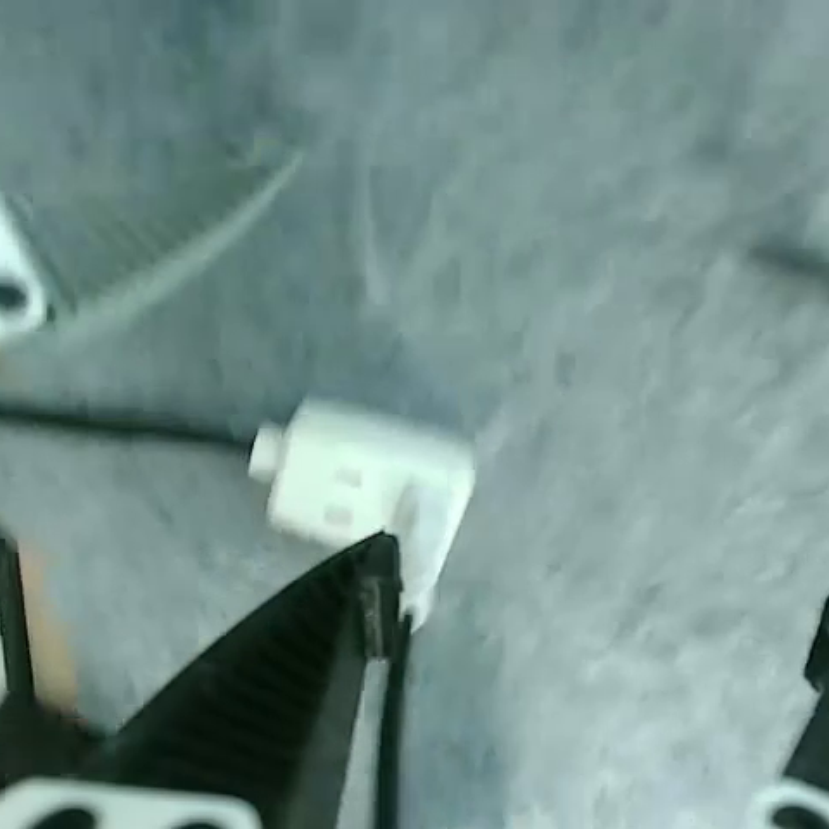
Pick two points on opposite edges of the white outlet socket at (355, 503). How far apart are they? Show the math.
Actual size ≈ 5.6 cm
Edges: (249, 465), (452, 539)
Size in pixels = sqrt((452 - 249)^2 + (539 - 465)^2) = 216 px
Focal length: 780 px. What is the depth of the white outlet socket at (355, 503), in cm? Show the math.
Depth = focal length * actual size / size in pixels = 780 * 5.6 / 216 = 20.2 cm
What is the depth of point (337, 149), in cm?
17.4
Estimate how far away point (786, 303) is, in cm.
19.0
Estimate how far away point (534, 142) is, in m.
0.173
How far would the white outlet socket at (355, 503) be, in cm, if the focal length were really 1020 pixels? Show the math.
Depth = focal length * actual size / size in pixels = 1020 * 5.6 / 216 = 26.4 cm
